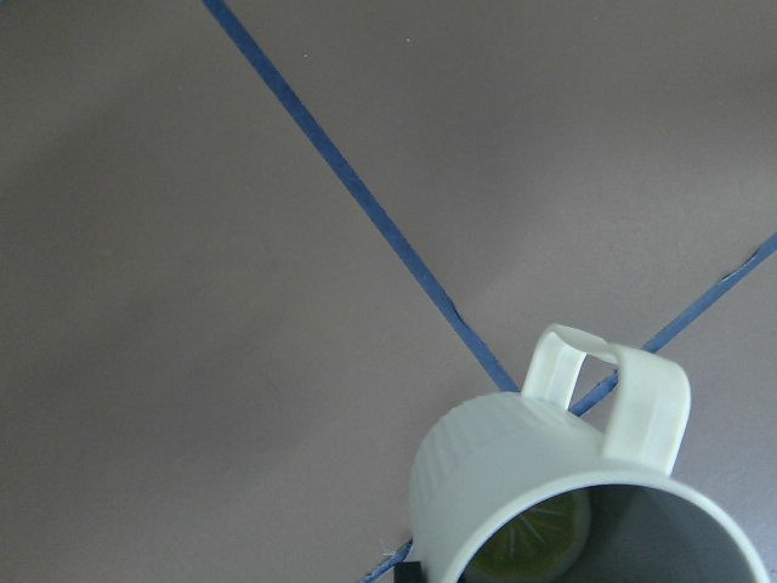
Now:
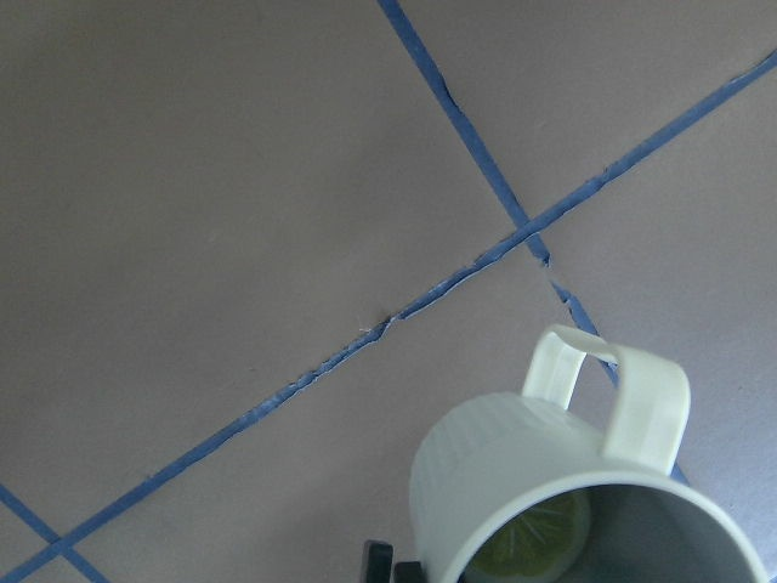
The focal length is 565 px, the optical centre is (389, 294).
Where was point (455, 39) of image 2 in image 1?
[461, 268]
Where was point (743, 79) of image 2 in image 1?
[734, 277]
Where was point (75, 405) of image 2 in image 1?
out of view
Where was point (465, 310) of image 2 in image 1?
hidden
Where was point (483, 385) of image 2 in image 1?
out of view
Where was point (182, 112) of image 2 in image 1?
[198, 359]
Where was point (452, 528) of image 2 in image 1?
moved
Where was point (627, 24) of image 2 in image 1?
[620, 240]
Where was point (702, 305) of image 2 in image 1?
[725, 492]
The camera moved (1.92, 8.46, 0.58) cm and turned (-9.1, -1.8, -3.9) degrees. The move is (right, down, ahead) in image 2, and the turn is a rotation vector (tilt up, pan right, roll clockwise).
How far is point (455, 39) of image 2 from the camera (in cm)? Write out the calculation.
Same point in image 1: (461, 268)
Lens distortion: small
Without the rotation = (461, 268) rotated by (9.1, 1.8, 3.9) degrees = (485, 182)
Parallax in y = 182 - 39 = 143 px
Pixels from centre = 182 - 294 = -112 px
Depth = (focal length * move down - pixels from centre * move ahead) / parallax = (565 * 8.46 - (-112) * 0.58) / 143 = (4779.9 - (-64.96)) / 143 = 4844.86 / 143 = 33.9 cm
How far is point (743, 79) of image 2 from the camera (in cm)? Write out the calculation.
Same point in image 1: (734, 277)
Lens distortion: small
Without the rotation = (734, 277) rotated by (9.1, 1.8, 3.9) degrees = (768, 210)
Parallax in y = 210 - 79 = 131 px
Pixels from centre = 210 - 294 = -84 px
Depth = (focal length * move down - pixels from centre * move ahead) / parallax = (565 * 8.46 - (-84) * 0.58) / 131 = (4779.9 - (-48.72)) / 131 = 4828.62 / 131 = 36.9 cm
